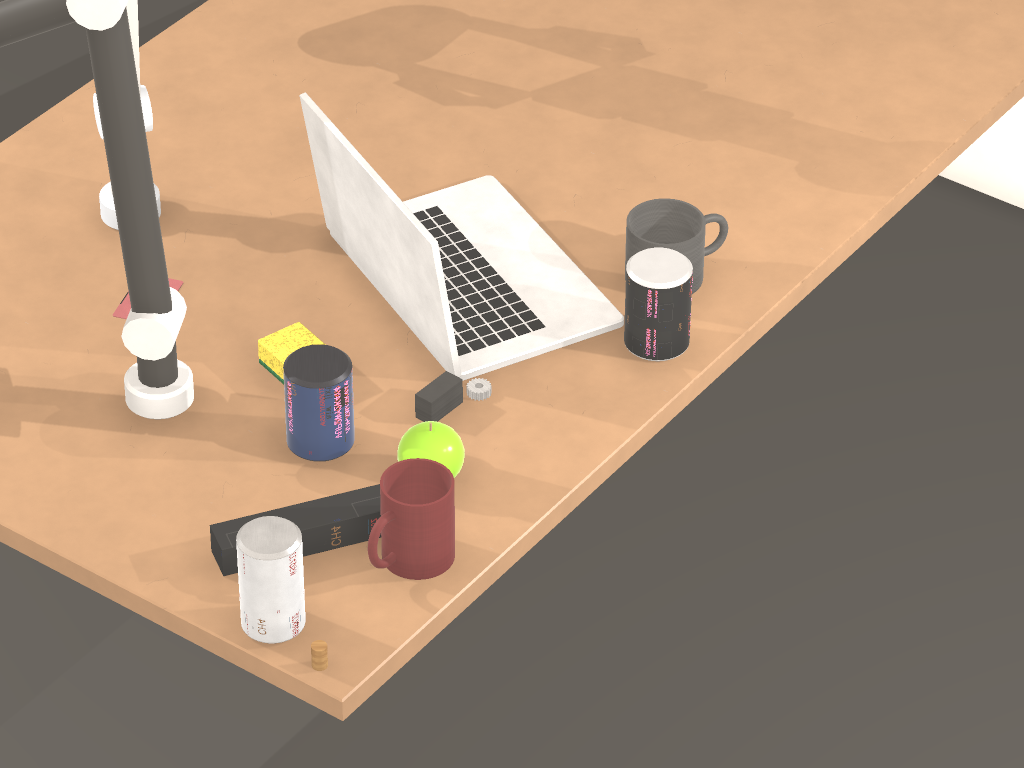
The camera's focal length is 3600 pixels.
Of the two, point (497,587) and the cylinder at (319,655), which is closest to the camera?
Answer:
The cylinder at (319,655).
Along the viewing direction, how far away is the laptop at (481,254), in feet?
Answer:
13.7 feet.
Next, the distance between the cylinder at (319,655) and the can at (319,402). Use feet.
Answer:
1.1 feet.
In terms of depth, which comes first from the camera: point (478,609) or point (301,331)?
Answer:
Point (301,331).
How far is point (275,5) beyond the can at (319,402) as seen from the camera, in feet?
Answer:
2.5 feet.
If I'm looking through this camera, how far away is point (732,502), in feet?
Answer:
15.9 feet.
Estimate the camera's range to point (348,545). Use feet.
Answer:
12.4 feet.
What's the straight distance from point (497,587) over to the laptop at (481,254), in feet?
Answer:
2.2 feet.
